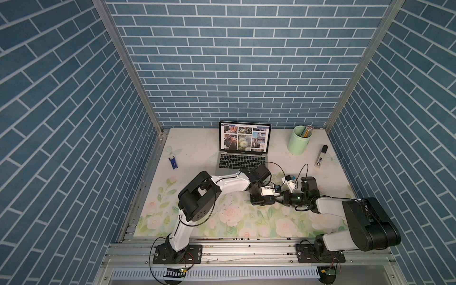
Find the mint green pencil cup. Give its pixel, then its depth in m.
(297, 145), 1.059 m
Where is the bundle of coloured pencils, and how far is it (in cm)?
(306, 132), 100.6 cm
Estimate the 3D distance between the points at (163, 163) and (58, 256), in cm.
57.7
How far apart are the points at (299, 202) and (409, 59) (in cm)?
71.8
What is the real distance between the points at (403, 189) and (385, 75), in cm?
49.6
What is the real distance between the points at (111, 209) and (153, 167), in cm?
32.1
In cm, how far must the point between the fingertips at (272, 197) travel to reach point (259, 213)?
9.7
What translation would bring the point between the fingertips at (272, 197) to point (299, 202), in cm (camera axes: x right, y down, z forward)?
10.3, -0.8, -9.5
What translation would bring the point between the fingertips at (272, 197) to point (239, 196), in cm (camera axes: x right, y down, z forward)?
-16.7, 0.2, 3.3
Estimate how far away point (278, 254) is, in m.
0.766
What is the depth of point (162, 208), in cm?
88.0
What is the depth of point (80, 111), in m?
0.630
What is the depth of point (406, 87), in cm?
68.6
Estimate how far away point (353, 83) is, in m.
0.967
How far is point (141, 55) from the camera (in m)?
0.875
